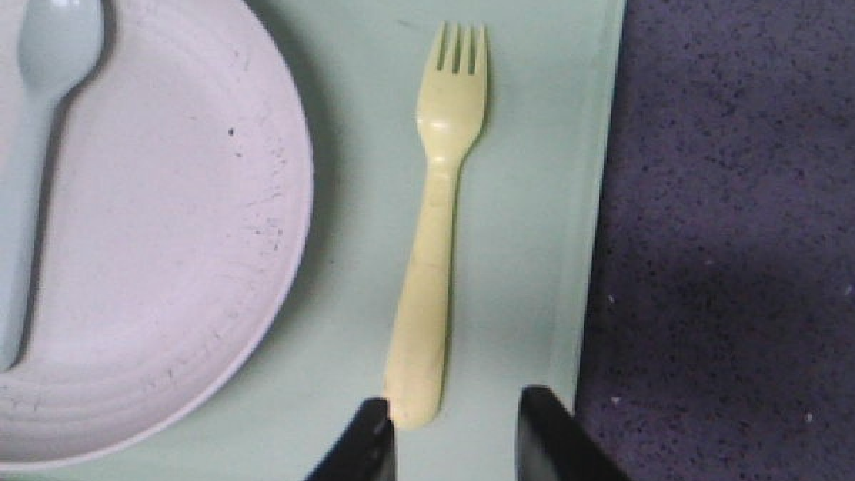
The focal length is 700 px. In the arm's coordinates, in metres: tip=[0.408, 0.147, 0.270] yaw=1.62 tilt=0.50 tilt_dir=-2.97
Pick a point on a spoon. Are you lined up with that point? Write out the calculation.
Spoon: pixel (62, 36)
Going straight down, the gripper lands at: (495, 392)
Error right in the image ~ -0.159 m
Error up in the image ~ 0.136 m
Image right, in the arm's axes = (cos(yaw), sin(yaw)) = (cos(1.62), sin(1.62)) = (-0.049, 0.999)
Image up, in the arm's axes = (-sin(yaw), cos(yaw)) = (-0.999, -0.049)
Move = error right * image right + error up * image up = -0.159 * (-0.049, 0.999) + 0.136 * (-0.999, -0.049) = (-0.128, -0.166) m
New position = tip + move = (0.408, 0.147) + (-0.128, -0.166) = (0.280, -0.019) m
Distance to move = sqrt((-0.128)**2 + (-0.166)**2) = 0.210 m
Lined up (within 0.02 m)? 0.210 >= 0.02, so no
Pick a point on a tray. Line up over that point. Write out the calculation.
Tray: pixel (353, 0)
Going straight down, the gripper lands at: (495, 392)
Error right in the image ~ -0.051 m
Error up in the image ~ 0.155 m
Image right, in the arm's axes = (cos(yaw), sin(yaw)) = (cos(1.62), sin(1.62)) = (-0.049, 0.999)
Image up, in the arm's axes = (-sin(yaw), cos(yaw)) = (-0.999, -0.049)
Move = error right * image right + error up * image up = -0.051 * (-0.049, 0.999) + 0.155 * (-0.999, -0.049) = (-0.152, -0.059) m
New position = tip + move = (0.408, 0.147) + (-0.152, -0.059) = (0.256, 0.088) m
Distance to move = sqrt((-0.152)**2 + (-0.059)**2) = 0.163 m
Already lined up (within 0.02 m)? 0.163 >= 0.02, so no
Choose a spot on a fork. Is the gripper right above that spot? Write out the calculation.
Fork: pixel (454, 79)
Going straight down, the gripper lands at: (495, 392)
Error right in the image ~ -0.012 m
Error up in the image ~ 0.119 m
Image right, in the arm's axes = (cos(yaw), sin(yaw)) = (cos(1.62), sin(1.62)) = (-0.049, 0.999)
Image up, in the arm's axes = (-sin(yaw), cos(yaw)) = (-0.999, -0.049)
Move = error right * image right + error up * image up = -0.012 * (-0.049, 0.999) + 0.119 * (-0.999, -0.049) = (-0.118, -0.018) m
New position = tip + move = (0.408, 0.147) + (-0.118, -0.018) = (0.290, 0.129) m
Distance to move = sqrt((-0.118)**2 + (-0.018)**2) = 0.119 m
Lined up (within 0.02 m)? 0.119 >= 0.02, so no
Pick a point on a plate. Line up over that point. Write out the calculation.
Plate: pixel (179, 214)
Going straight down, the gripper lands at: (495, 392)
Error right in the image ~ -0.119 m
Error up in the image ~ 0.070 m
Image right, in the arm's axes = (cos(yaw), sin(yaw)) = (cos(1.62), sin(1.62)) = (-0.049, 0.999)
Image up, in the arm's axes = (-sin(yaw), cos(yaw)) = (-0.999, -0.049)
Move = error right * image right + error up * image up = -0.119 * (-0.049, 0.999) + 0.070 * (-0.999, -0.049) = (-0.064, -0.122) m
New position = tip + move = (0.408, 0.147) + (-0.064, -0.122) = (0.344, 0.025) m
Distance to move = sqrt((-0.064)**2 + (-0.122)**2) = 0.138 m
Already lined up (within 0.02 m)? 0.138 >= 0.02, so no
